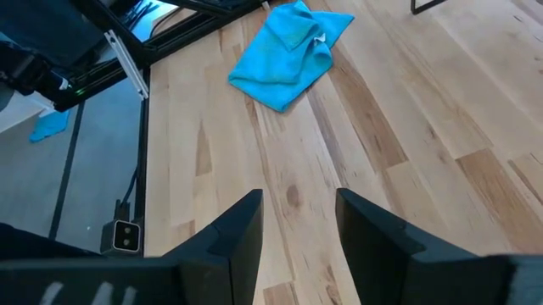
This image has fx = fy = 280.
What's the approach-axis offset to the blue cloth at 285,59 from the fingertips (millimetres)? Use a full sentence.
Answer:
Along the tool axis, the blue cloth at 285,59 sits beyond the tool tip by 419 millimetres.
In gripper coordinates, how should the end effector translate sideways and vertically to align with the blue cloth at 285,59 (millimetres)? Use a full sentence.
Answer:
The alignment correction needed for the blue cloth at 285,59 in the end effector's frame is 4 millimetres to the right and 41 millimetres up.
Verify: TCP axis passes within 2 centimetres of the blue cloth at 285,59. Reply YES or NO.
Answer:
NO.
